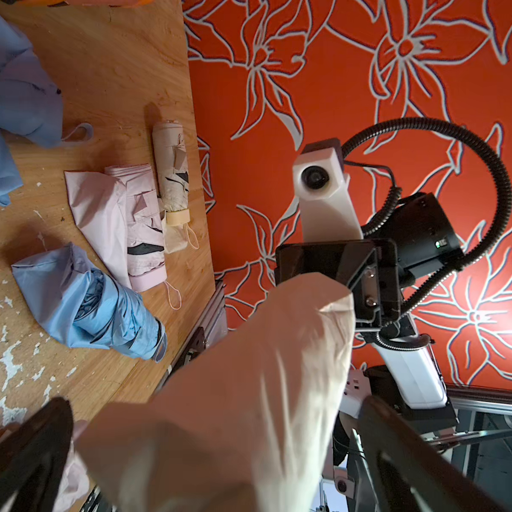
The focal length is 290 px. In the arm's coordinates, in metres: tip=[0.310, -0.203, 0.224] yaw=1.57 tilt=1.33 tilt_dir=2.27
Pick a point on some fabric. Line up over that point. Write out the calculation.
Fabric: at (86, 310)
Spot straight below the gripper: (215, 410)
Error right in the image ≈ 0.130 m (measured parallel to the ground, though from here the point appears left of the landing spot)
Error up in the image ≈ 0.032 m
Image right, in the arm's axes = (cos(yaw), sin(yaw)) = (cos(1.57), sin(1.57)) = (0.001, 1.000)
Image up, in the arm's axes = (-sin(yaw), cos(yaw)) = (-1.000, 0.001)
Move = error right × image right + error up × image up = 0.130 × (0.001, 1.000) + 0.032 × (-1.000, 0.001) = (-0.032, 0.130) m
Target = tip + move = (0.310, -0.203) + (-0.032, 0.130) = (0.278, -0.073) m
Distance to move = √((-0.032)² + 0.130²) = 0.134 m
Already lined up (within 0.02 m)? 0.134 ≥ 0.02, so no
